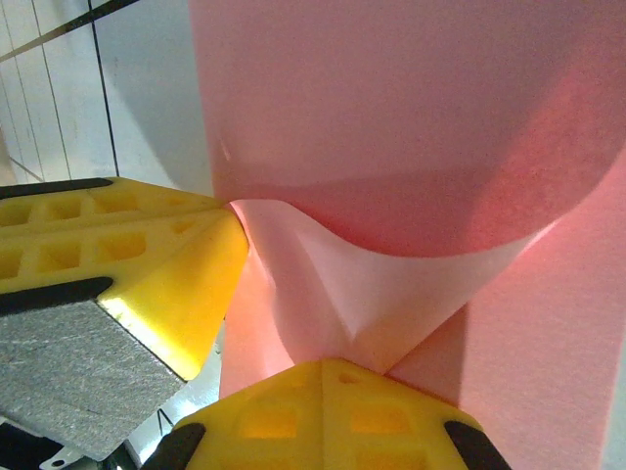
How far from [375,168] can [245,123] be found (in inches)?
1.63

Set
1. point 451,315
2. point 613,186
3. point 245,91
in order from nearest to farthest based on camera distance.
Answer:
1. point 613,186
2. point 451,315
3. point 245,91

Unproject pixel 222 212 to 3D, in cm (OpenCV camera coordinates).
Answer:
(-2.3, -0.7, 9.9)

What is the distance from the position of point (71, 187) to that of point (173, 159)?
3.5 centimetres

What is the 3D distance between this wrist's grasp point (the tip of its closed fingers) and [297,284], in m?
0.024

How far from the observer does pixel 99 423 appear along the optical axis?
0.290 ft

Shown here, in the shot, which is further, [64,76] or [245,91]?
[64,76]

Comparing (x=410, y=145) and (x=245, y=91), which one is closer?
(x=410, y=145)

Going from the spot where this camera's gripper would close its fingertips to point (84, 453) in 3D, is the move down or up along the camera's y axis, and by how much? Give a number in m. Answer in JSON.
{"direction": "down", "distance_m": 0.017}

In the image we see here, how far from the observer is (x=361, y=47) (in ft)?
0.218

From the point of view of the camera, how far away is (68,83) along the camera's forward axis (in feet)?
0.670

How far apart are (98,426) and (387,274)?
76mm

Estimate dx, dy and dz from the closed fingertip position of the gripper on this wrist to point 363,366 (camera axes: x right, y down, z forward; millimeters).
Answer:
(9, -7, -9)

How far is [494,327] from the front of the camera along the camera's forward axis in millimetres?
61

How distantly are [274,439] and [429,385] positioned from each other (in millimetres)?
31

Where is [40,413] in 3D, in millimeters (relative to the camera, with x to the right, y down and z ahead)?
(-57, 36, 80)

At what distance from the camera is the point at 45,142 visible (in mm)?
286

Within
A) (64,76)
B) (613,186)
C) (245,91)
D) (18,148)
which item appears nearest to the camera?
(613,186)

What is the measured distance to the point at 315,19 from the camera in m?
0.072

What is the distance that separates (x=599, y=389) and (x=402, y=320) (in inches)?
1.21

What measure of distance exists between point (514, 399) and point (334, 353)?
0.130ft

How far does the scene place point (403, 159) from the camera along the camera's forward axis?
6.6cm

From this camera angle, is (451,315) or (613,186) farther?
(451,315)

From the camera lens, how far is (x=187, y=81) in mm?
112

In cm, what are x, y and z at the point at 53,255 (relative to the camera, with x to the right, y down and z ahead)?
(-5.7, 0.3, 8.3)

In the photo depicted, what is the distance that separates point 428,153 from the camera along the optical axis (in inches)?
2.44

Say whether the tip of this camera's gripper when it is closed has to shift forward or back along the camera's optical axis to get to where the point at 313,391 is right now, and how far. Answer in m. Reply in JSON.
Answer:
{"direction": "back", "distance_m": 0.019}
